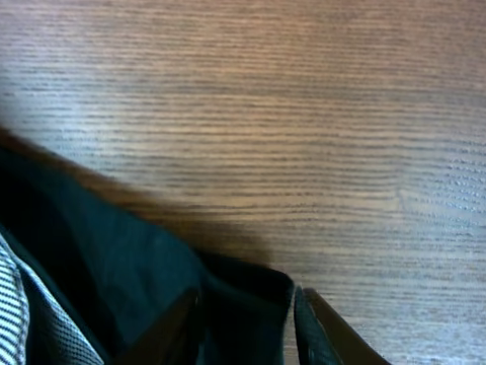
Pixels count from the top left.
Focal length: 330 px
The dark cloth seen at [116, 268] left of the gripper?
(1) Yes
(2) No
1
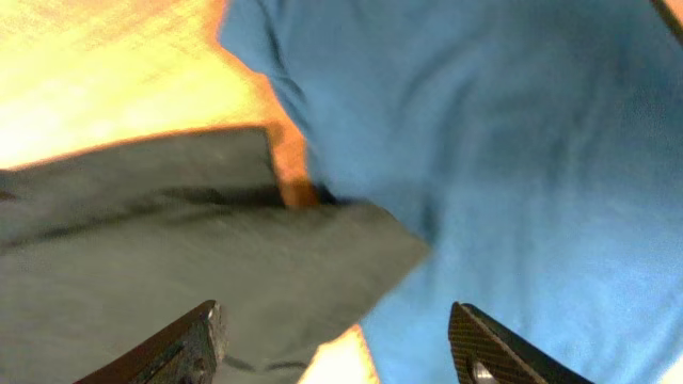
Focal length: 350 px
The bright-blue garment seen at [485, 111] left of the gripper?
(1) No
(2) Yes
1
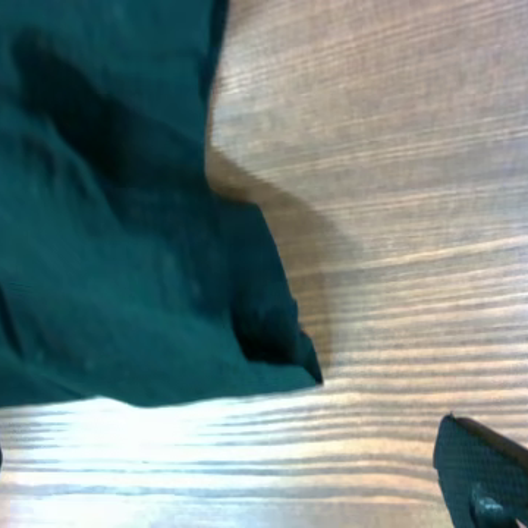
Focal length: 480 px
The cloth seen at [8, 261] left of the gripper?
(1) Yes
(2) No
1
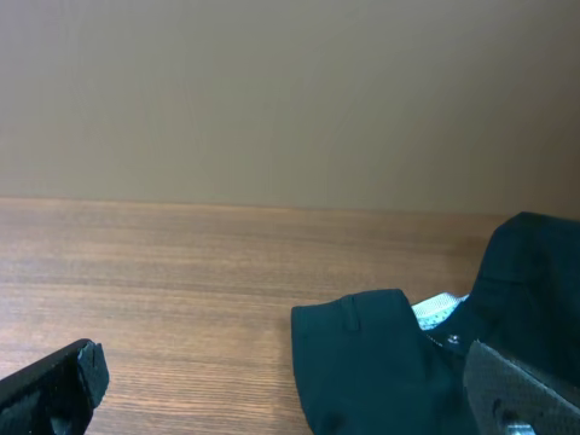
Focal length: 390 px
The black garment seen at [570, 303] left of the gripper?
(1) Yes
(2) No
2
